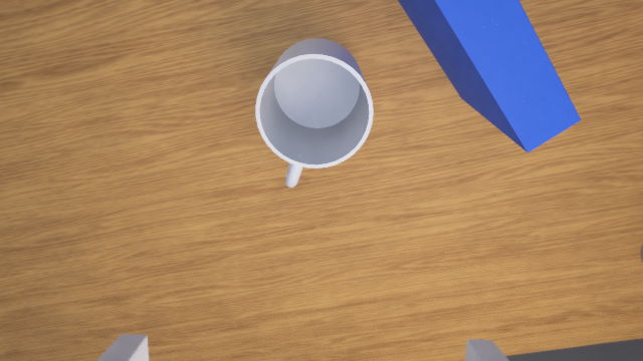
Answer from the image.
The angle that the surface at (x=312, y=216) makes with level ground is 0 deg.
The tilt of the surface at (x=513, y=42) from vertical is 90 deg.
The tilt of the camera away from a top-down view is 27 deg.
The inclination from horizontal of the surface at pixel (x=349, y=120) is 89 deg.
